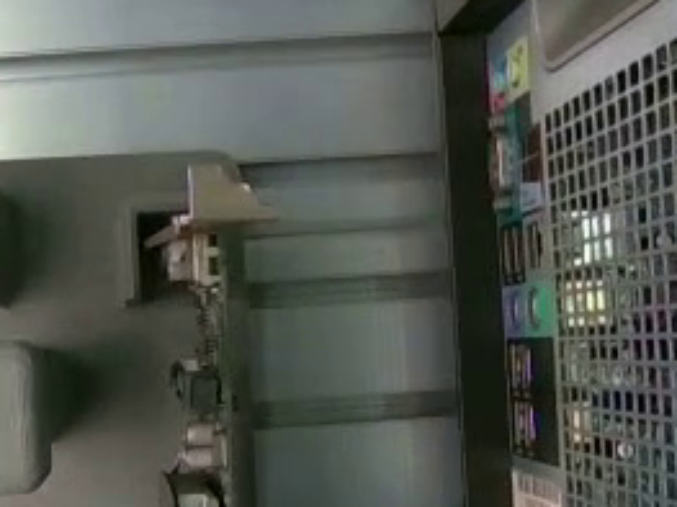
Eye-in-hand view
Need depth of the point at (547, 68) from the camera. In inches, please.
I'd say 11.6 in.
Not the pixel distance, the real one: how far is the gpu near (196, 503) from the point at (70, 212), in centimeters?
That's roughly 11.8 cm.
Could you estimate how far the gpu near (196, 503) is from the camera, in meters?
Close to 0.249 m.
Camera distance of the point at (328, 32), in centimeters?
About 34.7 cm.
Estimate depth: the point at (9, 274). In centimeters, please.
Its depth is about 31.0 cm.
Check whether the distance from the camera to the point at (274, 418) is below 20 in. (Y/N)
Y
